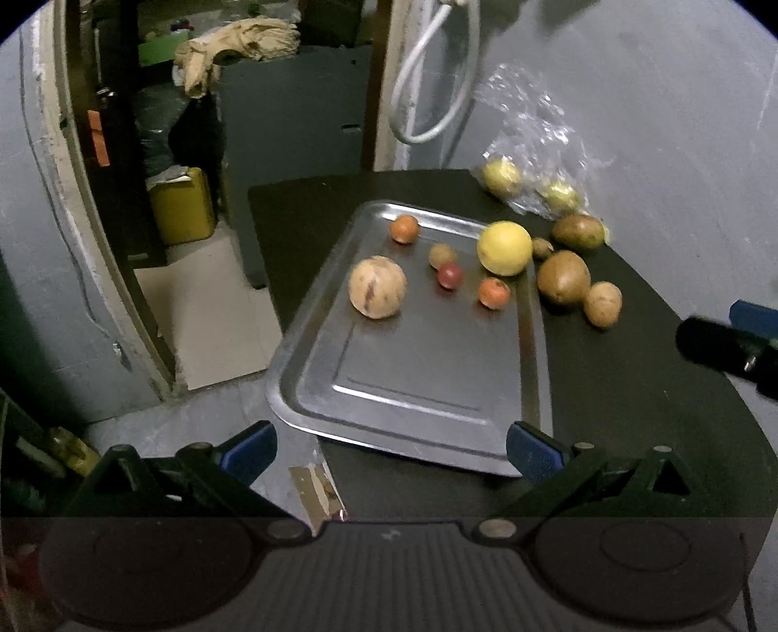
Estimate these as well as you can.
**Which side of the image would the big round yellow citrus move toward on its way to the pale streaky round fruit at (378,287), the left or the right?**
left

**As seen in the frame, should the shiny rectangular metal tray at (423,389) be carried up or down to reach the big round yellow citrus?**
up

**Is the pale streaky round fruit at (378,287) too wide for a parallel gripper with a 0.1 metres stroke? Yes or no?**
No.

**Which vertical direction in the frame gets the shiny rectangular metal tray at (423,389) over to the pale streaky round fruit at (378,287)?**
up

